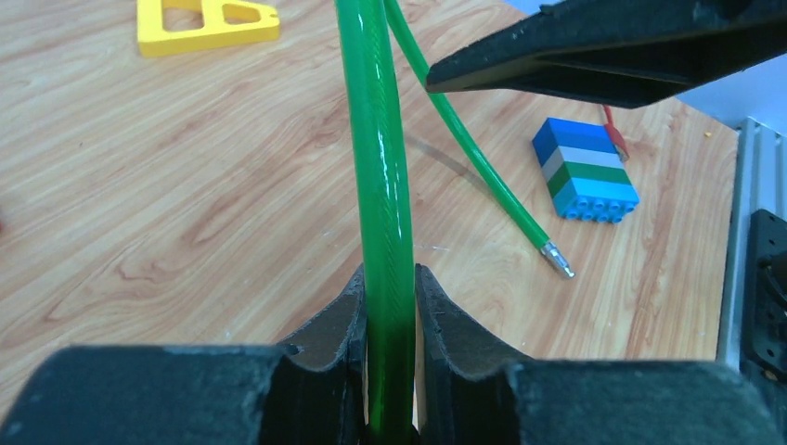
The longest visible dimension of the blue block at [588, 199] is seven centimetres.
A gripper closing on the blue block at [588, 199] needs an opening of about three centimetres.
